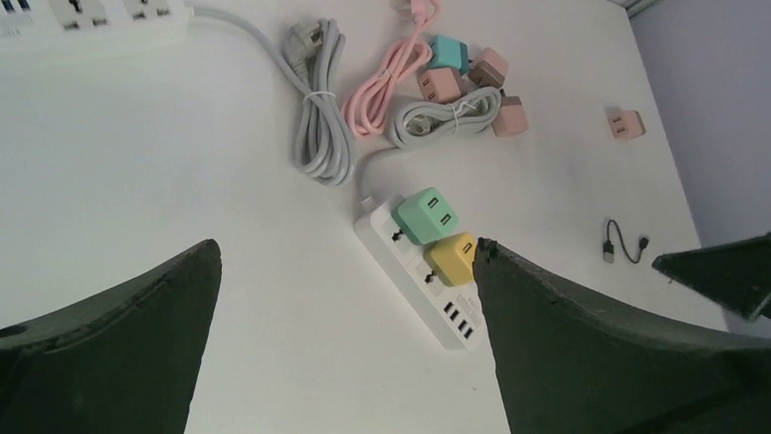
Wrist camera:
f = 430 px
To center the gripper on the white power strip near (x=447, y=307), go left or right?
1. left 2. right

2.

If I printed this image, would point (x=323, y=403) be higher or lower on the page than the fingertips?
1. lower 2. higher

1.

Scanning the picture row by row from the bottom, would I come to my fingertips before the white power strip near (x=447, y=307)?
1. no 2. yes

1.

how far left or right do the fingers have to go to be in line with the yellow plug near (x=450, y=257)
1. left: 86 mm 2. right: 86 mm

2.

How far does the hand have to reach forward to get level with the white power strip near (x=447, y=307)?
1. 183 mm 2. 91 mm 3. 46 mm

2.

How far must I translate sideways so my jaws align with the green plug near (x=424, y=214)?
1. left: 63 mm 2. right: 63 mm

2.

